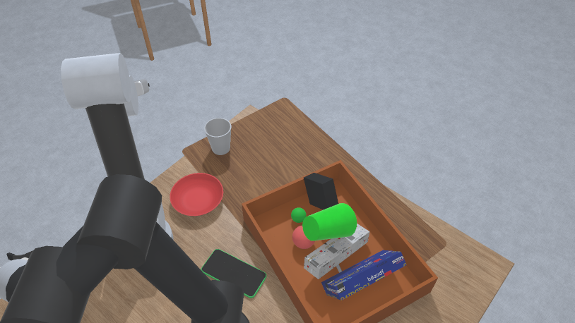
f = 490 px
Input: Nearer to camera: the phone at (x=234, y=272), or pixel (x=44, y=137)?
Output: phone at (x=234, y=272)
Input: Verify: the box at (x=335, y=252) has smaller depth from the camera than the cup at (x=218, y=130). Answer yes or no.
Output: yes
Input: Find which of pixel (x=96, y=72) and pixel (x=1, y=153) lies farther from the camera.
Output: pixel (x=1, y=153)
